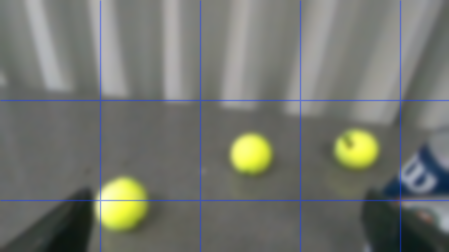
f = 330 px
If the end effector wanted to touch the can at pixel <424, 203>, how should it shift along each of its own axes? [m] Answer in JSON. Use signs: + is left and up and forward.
{"left_m": -0.209, "up_m": -0.143, "forward_m": 0.157}
